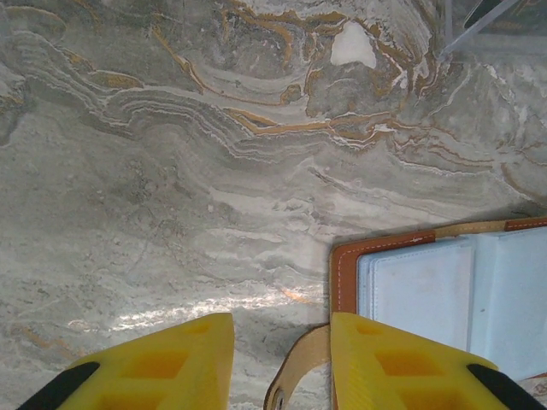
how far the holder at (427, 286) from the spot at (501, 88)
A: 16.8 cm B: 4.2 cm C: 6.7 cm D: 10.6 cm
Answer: D
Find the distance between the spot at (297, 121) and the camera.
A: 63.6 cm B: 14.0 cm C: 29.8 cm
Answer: B
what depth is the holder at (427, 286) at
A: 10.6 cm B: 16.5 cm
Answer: B
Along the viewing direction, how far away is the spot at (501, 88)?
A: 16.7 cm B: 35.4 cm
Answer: A
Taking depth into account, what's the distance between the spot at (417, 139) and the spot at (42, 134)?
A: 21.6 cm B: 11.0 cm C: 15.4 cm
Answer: C
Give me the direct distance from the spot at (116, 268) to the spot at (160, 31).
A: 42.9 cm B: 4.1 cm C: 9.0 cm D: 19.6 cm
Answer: C
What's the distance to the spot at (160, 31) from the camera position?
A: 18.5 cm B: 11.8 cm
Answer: B
